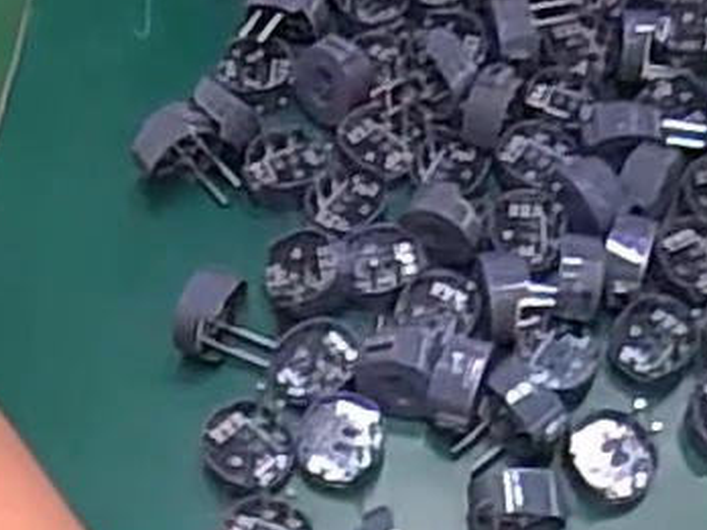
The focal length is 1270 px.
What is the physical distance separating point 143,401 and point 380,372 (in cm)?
8.1

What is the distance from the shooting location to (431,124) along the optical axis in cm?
43.7

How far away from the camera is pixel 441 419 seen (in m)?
0.380

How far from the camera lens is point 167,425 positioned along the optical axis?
396 millimetres

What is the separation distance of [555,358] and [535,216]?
0.171ft

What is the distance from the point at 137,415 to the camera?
406 millimetres

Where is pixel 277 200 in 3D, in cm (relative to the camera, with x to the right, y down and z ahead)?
(-2.6, -2.2, 43.4)

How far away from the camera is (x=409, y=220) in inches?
16.22

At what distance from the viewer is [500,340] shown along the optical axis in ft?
1.298

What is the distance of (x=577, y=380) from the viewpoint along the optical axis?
1.287 ft

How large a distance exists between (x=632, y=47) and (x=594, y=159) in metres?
0.060

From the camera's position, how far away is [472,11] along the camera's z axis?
1.532ft

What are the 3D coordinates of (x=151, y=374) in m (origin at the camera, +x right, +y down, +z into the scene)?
(-0.065, 0.036, 0.414)

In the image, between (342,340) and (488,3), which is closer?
(342,340)

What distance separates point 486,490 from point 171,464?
9.7cm

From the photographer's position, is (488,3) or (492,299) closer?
(492,299)

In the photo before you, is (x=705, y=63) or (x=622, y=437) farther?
(x=705, y=63)

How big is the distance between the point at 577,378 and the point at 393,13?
16.1 centimetres

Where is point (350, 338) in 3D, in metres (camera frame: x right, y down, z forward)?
(-0.001, 0.023, 0.403)

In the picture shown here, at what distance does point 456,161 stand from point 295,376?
0.317 feet

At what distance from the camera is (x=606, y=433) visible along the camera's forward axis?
37.7 cm
